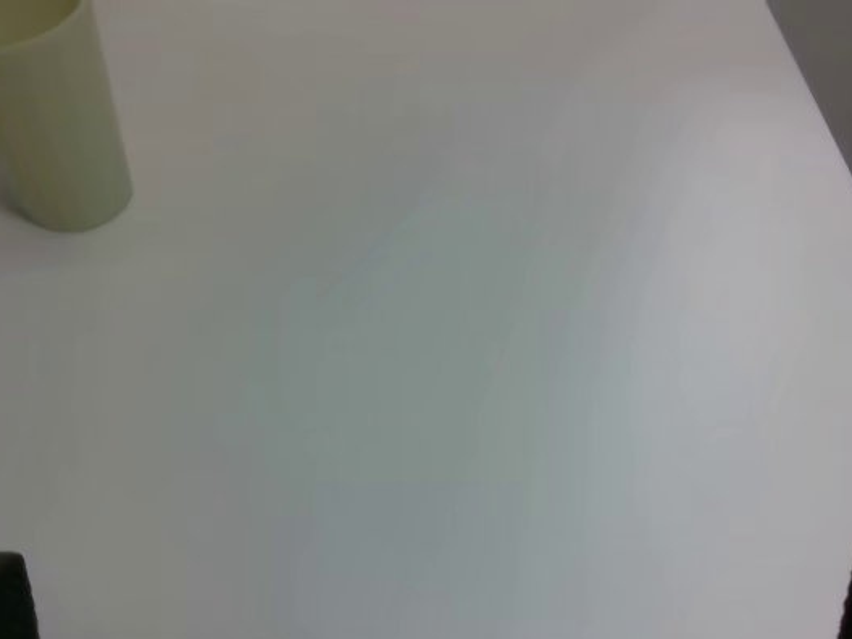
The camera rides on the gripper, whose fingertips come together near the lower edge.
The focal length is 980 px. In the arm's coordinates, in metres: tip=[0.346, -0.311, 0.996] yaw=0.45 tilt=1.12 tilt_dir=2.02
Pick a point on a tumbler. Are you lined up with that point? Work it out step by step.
Tumbler: at (33, 115)
Where the gripper would land, going straight down: below the image
Offset right in the image: about -0.135 m
Offset up in the image: about 0.255 m
Image right, in the arm's axes = (cos(yaw), sin(yaw)) = (cos(0.45), sin(0.45)) = (0.900, 0.435)
Image up, in the arm's axes = (-sin(yaw), cos(yaw)) = (-0.435, 0.900)
Move = offset right * image right + offset up * image up = -0.135 * (0.900, 0.435) + 0.255 * (-0.435, 0.900) = (-0.232, 0.171) m
New position = tip + move = (0.346, -0.311) + (-0.232, 0.171) = (0.114, -0.140) m
Length of the move = sqrt((-0.232)^2 + 0.171^2) = 0.288 m
Lined up (within 0.02 m)? 0.288 >= 0.02, so no
